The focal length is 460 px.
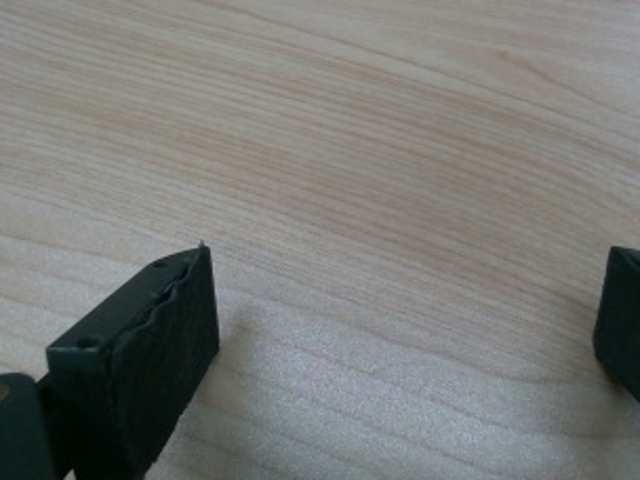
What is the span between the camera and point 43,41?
6.42 inches

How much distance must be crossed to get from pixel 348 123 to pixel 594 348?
87 millimetres

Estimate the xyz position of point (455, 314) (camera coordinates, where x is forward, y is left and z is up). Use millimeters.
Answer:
(103, -31, -17)

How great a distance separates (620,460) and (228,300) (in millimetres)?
90

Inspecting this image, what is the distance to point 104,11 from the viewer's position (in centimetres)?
16.8

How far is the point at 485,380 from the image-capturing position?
95mm

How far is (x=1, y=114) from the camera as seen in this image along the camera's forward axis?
147mm

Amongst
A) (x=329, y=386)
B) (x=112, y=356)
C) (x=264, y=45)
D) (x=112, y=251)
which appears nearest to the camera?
(x=112, y=356)

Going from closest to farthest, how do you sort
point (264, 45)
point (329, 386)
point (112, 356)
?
point (112, 356) → point (329, 386) → point (264, 45)

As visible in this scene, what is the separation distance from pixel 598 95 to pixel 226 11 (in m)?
0.126

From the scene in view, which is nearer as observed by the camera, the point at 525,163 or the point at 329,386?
the point at 329,386

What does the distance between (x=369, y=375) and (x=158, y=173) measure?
0.079 metres

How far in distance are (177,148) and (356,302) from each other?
0.069 meters

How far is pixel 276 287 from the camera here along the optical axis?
111 millimetres

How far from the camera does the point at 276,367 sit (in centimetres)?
10.2

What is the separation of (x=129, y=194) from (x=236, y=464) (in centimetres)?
7.5

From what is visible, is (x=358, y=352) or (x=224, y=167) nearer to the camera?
(x=358, y=352)

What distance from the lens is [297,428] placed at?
95 millimetres

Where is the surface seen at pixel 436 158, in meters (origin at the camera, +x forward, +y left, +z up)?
(0.124, -0.033, 0.022)

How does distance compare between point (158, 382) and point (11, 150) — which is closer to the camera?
point (158, 382)

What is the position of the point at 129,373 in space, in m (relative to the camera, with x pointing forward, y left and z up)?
(0.063, 0.025, -0.018)

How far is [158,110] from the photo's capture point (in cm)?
14.2

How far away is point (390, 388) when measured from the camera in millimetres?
96
